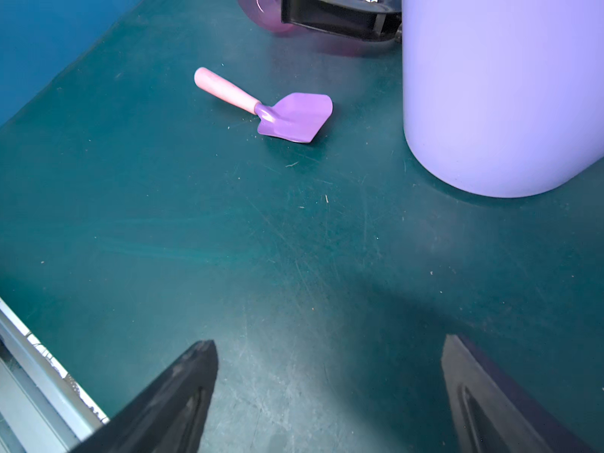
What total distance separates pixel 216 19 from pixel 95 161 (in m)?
0.331

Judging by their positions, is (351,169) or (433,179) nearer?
(433,179)

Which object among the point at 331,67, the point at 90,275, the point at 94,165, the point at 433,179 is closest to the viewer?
the point at 433,179

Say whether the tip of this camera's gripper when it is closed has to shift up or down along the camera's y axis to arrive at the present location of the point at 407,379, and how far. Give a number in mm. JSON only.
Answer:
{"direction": "down", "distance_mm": 55}

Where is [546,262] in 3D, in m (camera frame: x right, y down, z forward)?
(0.193, 0.027, 0.189)

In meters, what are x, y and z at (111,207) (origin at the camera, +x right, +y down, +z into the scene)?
(-0.233, -0.023, 0.328)

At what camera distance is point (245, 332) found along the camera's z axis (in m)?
0.224

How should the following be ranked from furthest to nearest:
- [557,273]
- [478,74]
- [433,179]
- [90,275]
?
[90,275], [433,179], [557,273], [478,74]

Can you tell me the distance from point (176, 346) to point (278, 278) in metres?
0.103

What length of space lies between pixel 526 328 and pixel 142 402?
0.231 meters

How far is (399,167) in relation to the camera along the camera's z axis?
0.255 meters

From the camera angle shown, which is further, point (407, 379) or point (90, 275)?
point (90, 275)

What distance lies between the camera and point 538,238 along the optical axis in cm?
19.6

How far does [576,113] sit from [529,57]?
4.5 centimetres

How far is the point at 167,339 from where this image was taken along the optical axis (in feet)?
0.785

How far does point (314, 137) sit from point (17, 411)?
1.182ft

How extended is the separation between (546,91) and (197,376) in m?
0.196

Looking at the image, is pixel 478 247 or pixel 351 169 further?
pixel 351 169

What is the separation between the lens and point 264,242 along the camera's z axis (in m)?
0.256

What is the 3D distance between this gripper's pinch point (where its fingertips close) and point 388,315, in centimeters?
12.2

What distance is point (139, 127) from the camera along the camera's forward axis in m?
0.386

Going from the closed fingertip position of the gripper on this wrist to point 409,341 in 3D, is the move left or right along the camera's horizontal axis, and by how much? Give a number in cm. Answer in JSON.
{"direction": "right", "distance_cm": 7.1}

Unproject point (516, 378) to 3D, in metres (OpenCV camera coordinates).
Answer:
(0.146, 0.096, 0.166)

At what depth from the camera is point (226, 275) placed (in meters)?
0.251

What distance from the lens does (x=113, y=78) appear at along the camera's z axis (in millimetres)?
465

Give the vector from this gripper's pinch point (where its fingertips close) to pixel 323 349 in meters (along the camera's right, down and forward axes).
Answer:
(0.007, 0.043, 0.107)

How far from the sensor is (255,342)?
8.59 inches
